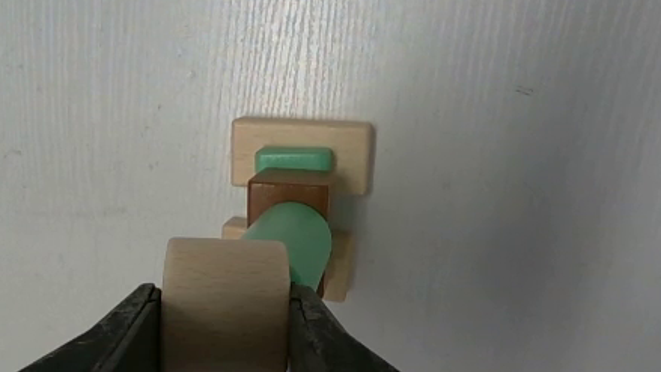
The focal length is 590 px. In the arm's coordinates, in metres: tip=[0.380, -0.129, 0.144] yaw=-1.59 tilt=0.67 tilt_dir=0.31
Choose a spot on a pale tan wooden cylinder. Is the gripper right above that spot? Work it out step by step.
Pale tan wooden cylinder: pixel (222, 345)
Where the gripper would land: (226, 299)
Error right in the picture ≈ 0.004 m
Error up in the picture ≈ -0.004 m
Picture right, in the arm's axes = (cos(yaw), sin(yaw)) = (cos(-1.59), sin(-1.59)) = (-0.019, -1.000)
Picture up, in the arm's axes = (-sin(yaw), cos(yaw)) = (1.000, -0.019)
Move = error right * picture right + error up * picture up = 0.004 * (-0.019, -1.000) + (-0.004) * (1.000, -0.019) = (-0.004, -0.004) m
Goal = tip + move = (0.380, -0.129) + (-0.004, -0.004) = (0.376, -0.133) m
Length of the move = sqrt((-0.004)^2 + (-0.004)^2) = 0.006 m
Lined up (within 0.02 m)? 0.006 < 0.02, so yes
